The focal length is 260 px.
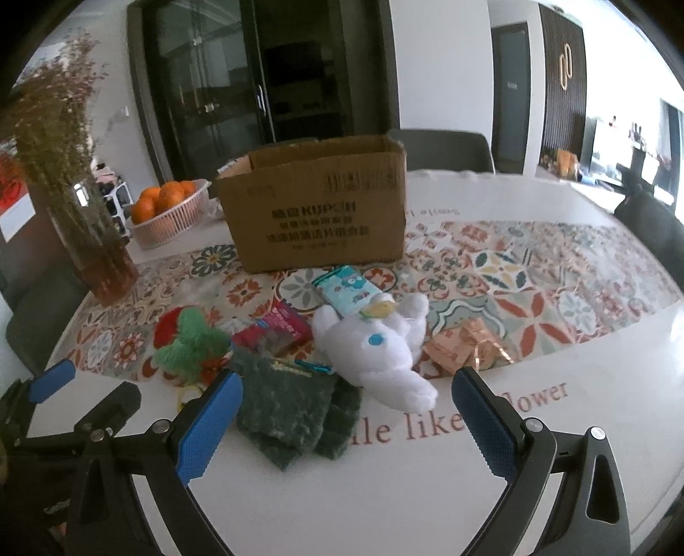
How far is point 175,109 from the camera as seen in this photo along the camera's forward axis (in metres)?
1.090

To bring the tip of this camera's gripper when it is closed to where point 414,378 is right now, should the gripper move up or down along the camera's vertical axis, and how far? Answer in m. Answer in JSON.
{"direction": "down", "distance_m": 0.021}

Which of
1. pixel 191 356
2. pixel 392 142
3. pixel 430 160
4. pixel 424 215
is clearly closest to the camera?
pixel 191 356

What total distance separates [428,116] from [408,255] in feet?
4.180

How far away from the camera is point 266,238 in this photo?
0.325 metres

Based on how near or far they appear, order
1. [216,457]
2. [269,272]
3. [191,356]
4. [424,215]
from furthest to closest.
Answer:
[424,215] → [269,272] → [191,356] → [216,457]

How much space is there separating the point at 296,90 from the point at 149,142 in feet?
3.234

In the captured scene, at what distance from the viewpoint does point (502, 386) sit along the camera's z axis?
0.209 m

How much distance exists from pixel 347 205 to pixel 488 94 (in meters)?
1.519

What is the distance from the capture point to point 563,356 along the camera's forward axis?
215 millimetres

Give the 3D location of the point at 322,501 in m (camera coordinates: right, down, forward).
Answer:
(-0.018, 0.160, 0.158)

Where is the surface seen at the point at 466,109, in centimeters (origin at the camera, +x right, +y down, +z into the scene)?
(68.4, -105.1, 111.2)

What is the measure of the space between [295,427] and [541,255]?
427 mm

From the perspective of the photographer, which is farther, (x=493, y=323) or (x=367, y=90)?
(x=367, y=90)

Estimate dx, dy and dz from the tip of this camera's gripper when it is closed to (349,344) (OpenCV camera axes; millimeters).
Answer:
(2, 1, 67)

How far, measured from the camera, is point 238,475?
17.3 centimetres

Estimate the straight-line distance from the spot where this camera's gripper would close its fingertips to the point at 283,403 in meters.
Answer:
0.089

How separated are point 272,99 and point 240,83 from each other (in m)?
0.232

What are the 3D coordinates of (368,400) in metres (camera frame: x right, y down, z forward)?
(0.020, 0.094, 0.220)

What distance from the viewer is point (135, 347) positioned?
0.285 m

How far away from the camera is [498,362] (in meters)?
0.228

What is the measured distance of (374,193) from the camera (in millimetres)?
285

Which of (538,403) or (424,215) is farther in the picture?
(424,215)

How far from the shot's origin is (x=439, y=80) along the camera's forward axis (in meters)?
1.003

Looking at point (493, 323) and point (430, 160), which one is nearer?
point (493, 323)

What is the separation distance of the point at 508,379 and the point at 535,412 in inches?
1.81

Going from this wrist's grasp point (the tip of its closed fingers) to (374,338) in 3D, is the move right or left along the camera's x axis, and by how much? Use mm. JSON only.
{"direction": "right", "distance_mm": 20}
